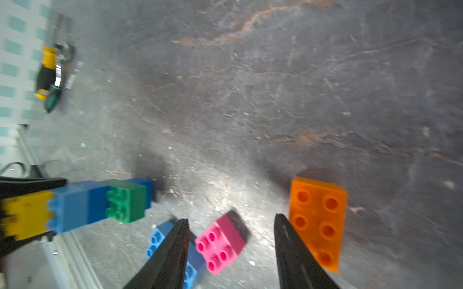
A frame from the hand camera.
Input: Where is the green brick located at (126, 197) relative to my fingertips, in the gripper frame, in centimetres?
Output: Measured from the fingertips in the end effector's frame, the green brick located at (126, 197) lies 10.2 cm left, 3.1 cm down and 5.7 cm forward.
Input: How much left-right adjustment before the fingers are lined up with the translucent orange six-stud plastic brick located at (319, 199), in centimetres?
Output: 5.8 cm right to line up with the translucent orange six-stud plastic brick located at (319, 199).
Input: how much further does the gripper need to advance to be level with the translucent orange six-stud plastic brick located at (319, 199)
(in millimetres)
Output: 15 mm forward.
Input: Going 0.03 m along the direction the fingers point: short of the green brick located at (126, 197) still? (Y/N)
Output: Y
